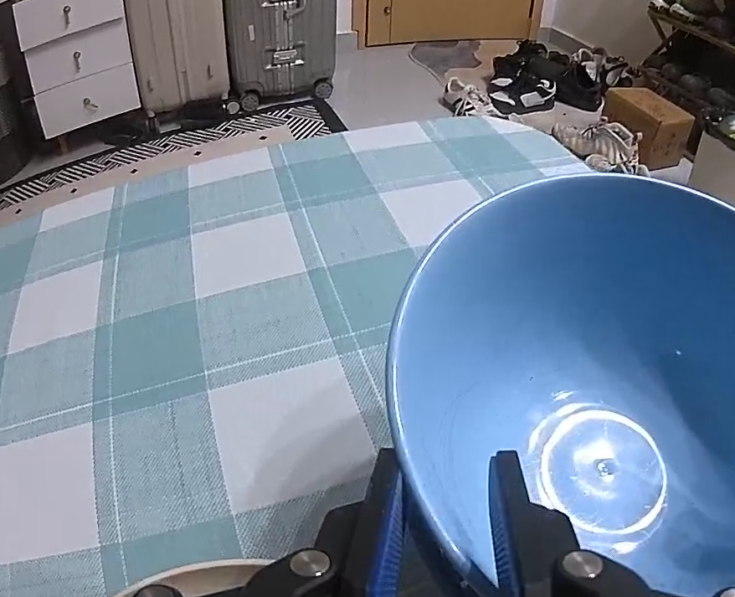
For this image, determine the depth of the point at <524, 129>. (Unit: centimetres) around 60.1 cm
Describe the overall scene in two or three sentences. A gripper is holding the rim of a shiny blue bowl above a table covered with a checked cloth. Beyond the table there are suitcases, a white set of drawers and a patterned rug. Shoes are scattered on the floor near a wooden door, beside a cardboard box.
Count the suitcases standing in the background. There are two suitcases in the background.
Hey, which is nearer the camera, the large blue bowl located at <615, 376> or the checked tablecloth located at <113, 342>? the large blue bowl
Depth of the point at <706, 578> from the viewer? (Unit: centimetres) around 14.9 cm
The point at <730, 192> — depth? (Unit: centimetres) around 119.2 cm
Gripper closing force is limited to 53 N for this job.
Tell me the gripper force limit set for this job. The gripper closing force is limited to 53 N.
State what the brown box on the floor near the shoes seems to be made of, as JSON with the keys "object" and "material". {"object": "brown box", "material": "cardboard"}
